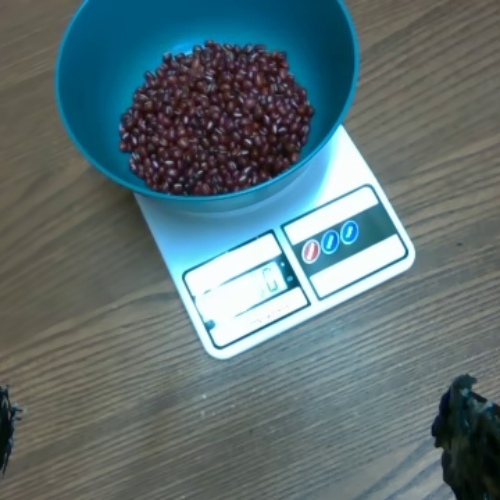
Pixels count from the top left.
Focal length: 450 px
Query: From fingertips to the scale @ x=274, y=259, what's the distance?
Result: around 206 mm
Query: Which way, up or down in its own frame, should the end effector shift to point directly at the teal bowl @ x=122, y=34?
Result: up
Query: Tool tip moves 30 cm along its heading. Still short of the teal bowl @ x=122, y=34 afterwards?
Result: no
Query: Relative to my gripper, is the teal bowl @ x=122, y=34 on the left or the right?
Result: left
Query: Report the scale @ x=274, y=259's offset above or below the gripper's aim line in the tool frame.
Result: 63 mm down
